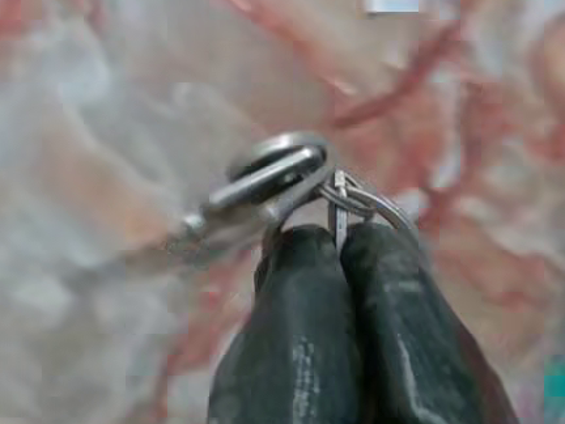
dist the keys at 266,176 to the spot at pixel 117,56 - 15.4 cm
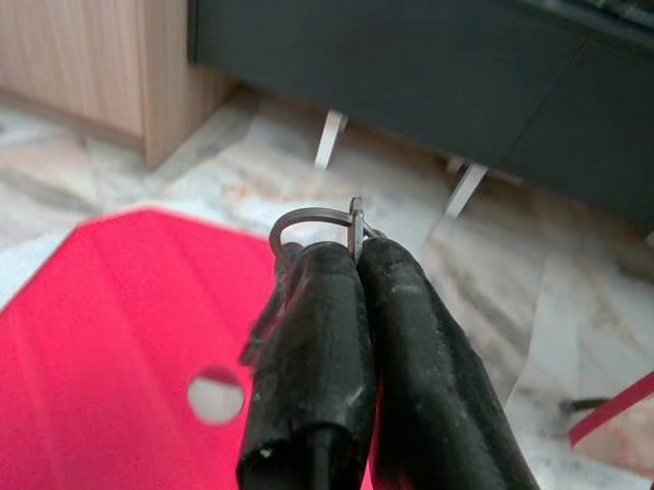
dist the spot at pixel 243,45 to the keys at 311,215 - 88.3 cm
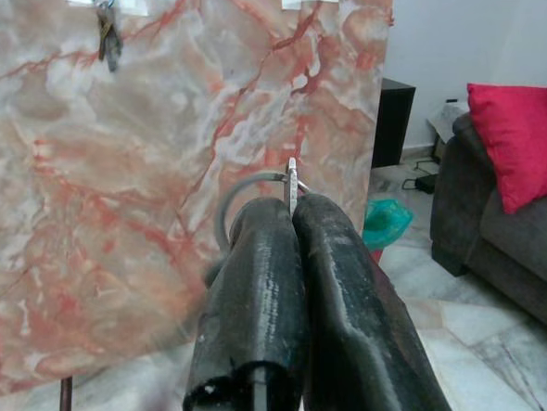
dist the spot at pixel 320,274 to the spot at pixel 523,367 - 121.3 cm
